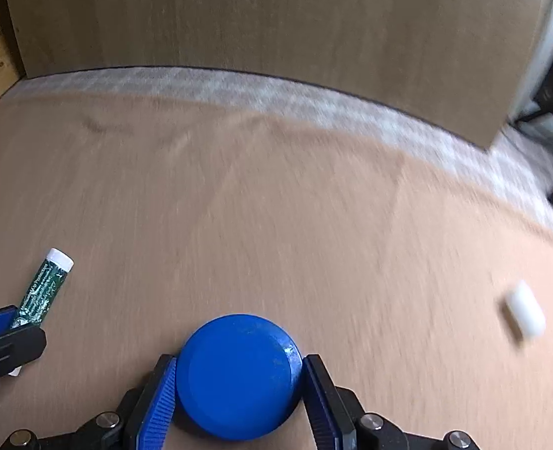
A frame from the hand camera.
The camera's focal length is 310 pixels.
est. distance the point at (159, 111) to the round blue tin near (239, 376) (m)	0.197
camera range to the point at (159, 111) (m)	0.213
deeper object, the round blue tin near (239, 376) vs the point at (85, 41)	point at (85, 41)
the point at (237, 168) z-depth (m)	0.179
closer: the point at (155, 348) or the point at (140, 436)	point at (140, 436)
the point at (85, 41)–the point at (140, 436) distance (m)	0.370
depth to the point at (147, 399) (m)	0.075
